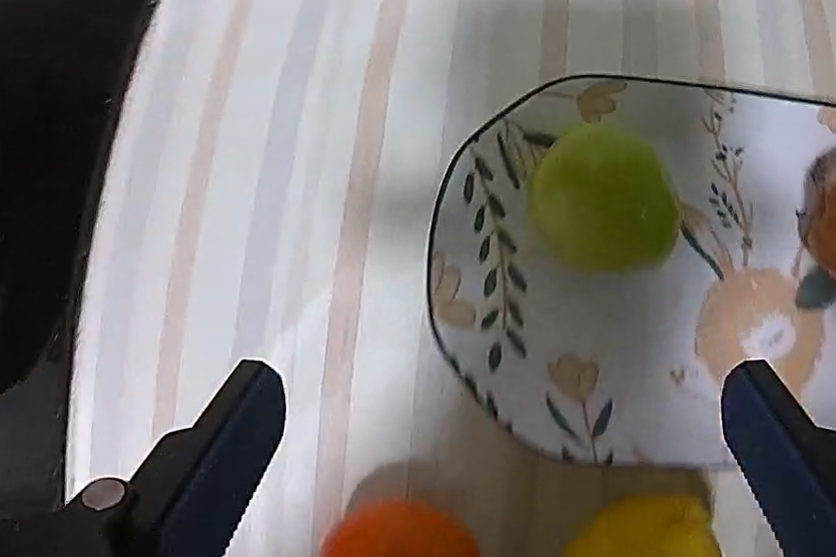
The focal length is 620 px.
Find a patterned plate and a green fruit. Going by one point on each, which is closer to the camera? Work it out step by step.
Patterned plate: pixel (587, 366), depth ≈ 24.2 cm
Green fruit: pixel (604, 207), depth ≈ 21.6 cm
Compare the depths: 21.6 < 24.2
Answer: green fruit
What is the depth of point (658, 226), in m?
0.219
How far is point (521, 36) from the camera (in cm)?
29.2
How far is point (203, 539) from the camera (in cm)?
7.3
